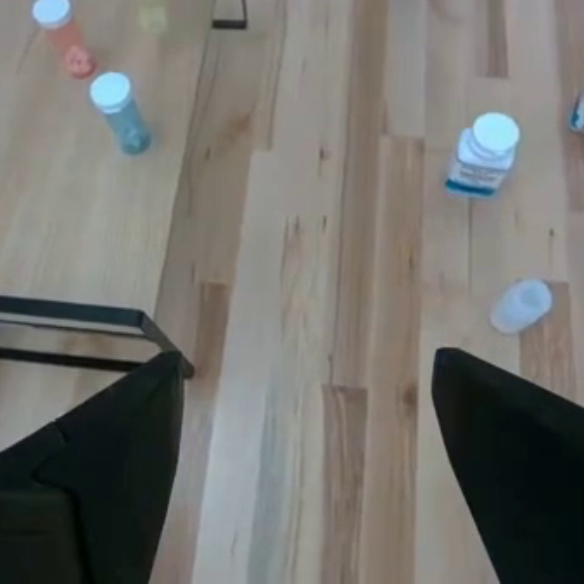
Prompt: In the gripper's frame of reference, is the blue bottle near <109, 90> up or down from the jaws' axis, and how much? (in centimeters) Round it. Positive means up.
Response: +5

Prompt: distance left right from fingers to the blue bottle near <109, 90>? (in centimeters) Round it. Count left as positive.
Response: +11

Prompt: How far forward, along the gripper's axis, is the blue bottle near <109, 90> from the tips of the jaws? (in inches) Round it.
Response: 11

